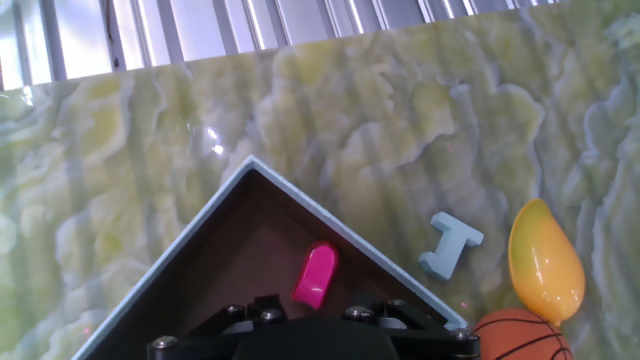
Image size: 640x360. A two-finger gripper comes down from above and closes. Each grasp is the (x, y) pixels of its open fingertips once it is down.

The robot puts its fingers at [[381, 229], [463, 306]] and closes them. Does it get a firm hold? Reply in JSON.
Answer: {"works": false, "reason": "blocked"}

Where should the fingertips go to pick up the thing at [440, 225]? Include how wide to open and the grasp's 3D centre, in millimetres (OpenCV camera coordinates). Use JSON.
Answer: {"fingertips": [[399, 207], [482, 279]], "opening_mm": 75, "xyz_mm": [81, 47, 313]}

